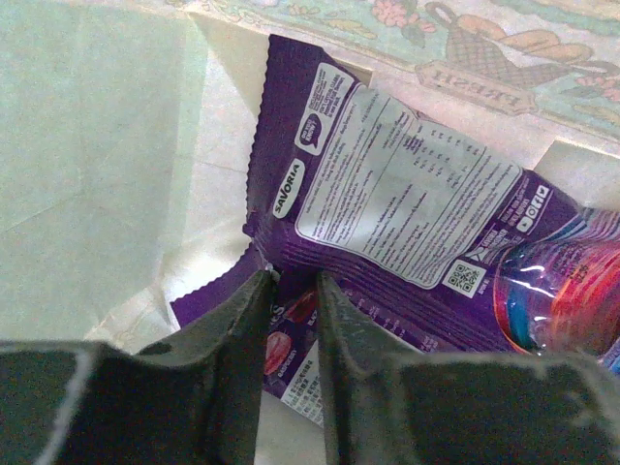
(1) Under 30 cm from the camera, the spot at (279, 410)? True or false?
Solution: True.
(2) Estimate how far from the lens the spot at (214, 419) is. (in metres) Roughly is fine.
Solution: Approx. 0.07 m.
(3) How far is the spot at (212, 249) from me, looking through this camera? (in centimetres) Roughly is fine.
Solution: Approx. 19 cm.
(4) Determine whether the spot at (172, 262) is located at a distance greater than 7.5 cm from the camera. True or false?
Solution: True.
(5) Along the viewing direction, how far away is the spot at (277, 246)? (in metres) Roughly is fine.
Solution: Approx. 0.14 m.
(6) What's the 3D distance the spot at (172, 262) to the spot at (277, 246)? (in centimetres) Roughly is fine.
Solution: Approx. 7 cm.
